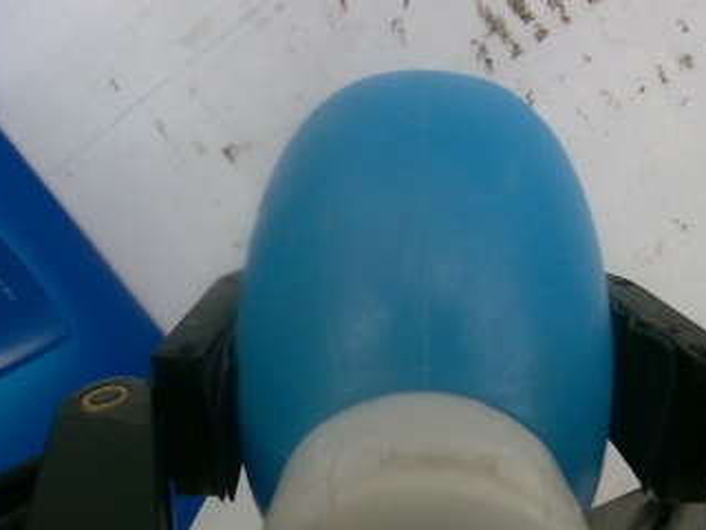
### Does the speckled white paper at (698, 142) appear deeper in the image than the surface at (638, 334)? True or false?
True.

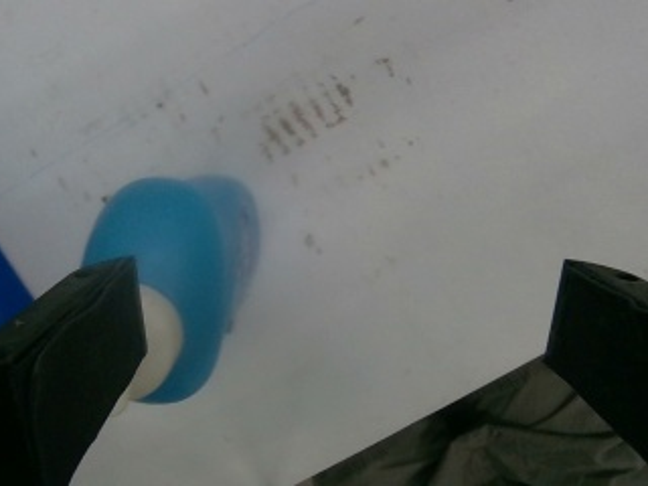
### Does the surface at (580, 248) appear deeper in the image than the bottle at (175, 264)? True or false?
True.

